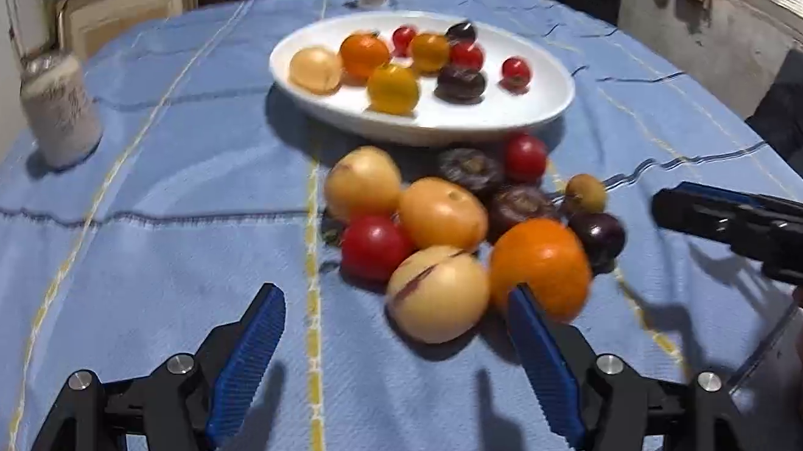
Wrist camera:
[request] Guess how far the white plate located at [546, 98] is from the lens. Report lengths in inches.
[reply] 11.5 inches
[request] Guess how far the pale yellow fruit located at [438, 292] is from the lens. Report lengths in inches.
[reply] 5.3 inches
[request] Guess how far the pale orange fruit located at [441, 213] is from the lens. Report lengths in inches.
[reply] 6.5 inches
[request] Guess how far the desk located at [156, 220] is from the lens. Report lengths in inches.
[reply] 7.5 inches
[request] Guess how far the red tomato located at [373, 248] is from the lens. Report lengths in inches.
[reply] 6.2 inches
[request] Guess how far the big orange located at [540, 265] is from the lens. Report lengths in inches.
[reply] 5.2 inches
